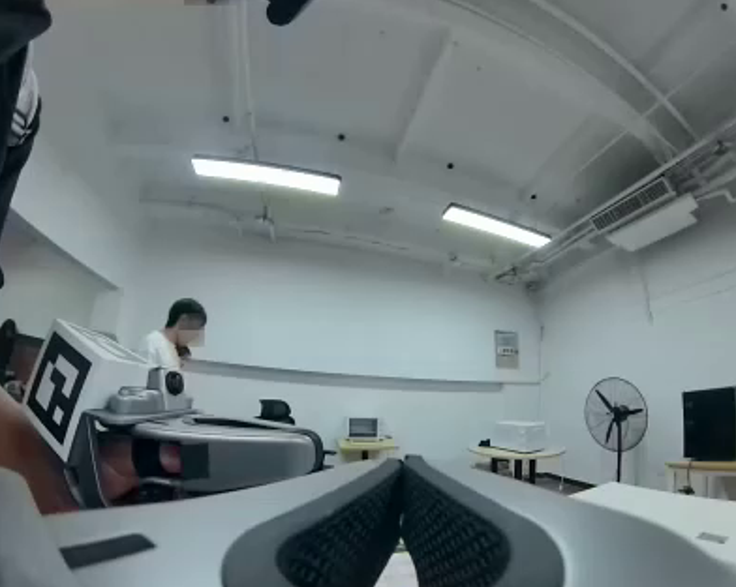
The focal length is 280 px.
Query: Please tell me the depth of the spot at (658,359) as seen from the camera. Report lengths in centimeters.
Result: Roughly 202.3cm from the viewpoint.
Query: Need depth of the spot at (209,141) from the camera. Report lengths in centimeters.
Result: Its depth is about 262.3cm.
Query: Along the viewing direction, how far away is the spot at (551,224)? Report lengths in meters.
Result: The spot at (551,224) sits about 3.099m away.
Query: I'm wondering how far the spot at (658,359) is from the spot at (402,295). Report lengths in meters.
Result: It's about 3.165m.
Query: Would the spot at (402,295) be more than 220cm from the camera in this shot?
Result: yes
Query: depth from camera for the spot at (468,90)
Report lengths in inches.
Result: It's about 77.6in away.
